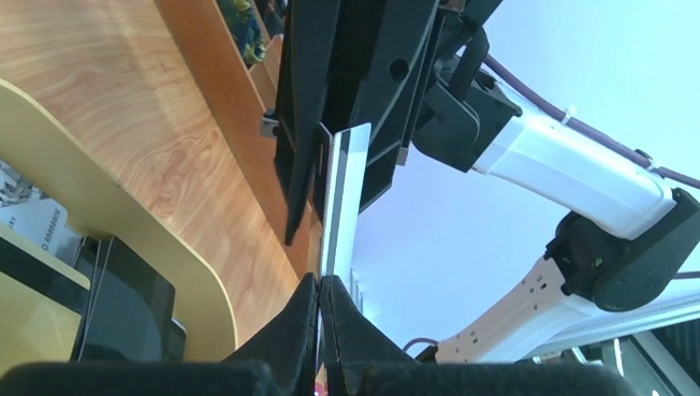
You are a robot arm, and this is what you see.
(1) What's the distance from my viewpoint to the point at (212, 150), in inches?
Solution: 16.7 in
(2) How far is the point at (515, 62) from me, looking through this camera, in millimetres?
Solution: 733 mm
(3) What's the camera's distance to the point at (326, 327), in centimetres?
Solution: 9.6 cm
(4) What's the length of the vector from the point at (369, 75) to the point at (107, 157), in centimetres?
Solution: 17.1 cm
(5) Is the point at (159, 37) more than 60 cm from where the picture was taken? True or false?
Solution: false
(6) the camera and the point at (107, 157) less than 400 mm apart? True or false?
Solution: true
